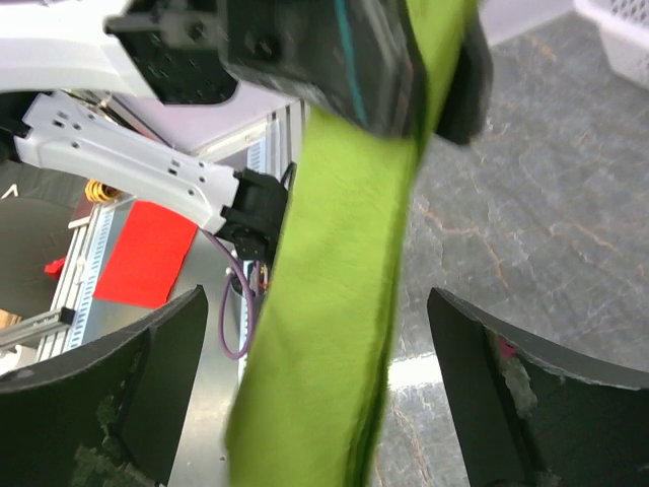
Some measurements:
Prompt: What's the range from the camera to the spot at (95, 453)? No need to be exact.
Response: 8 cm

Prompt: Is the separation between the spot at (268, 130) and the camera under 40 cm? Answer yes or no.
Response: no

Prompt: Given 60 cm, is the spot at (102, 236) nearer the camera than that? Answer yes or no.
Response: no

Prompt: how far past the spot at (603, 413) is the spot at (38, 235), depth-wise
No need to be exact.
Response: 119 cm

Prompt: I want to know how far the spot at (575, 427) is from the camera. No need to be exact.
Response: 6 cm

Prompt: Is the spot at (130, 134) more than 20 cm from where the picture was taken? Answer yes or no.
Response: yes

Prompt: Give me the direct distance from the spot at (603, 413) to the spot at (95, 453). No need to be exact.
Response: 9 cm

